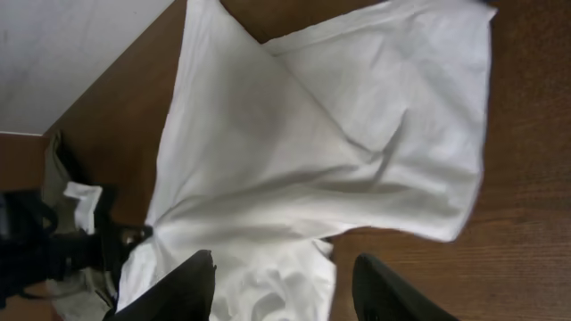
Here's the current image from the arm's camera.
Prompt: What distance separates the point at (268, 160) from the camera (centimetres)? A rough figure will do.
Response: roughly 33 centimetres

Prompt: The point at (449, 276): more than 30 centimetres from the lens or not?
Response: nope

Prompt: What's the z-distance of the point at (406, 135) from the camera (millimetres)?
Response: roughly 258 millimetres

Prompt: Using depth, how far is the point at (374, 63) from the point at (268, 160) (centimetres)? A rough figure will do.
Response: roughly 15 centimetres

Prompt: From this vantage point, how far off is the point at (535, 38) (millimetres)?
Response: roughly 210 millimetres

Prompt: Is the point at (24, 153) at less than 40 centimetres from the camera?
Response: nope

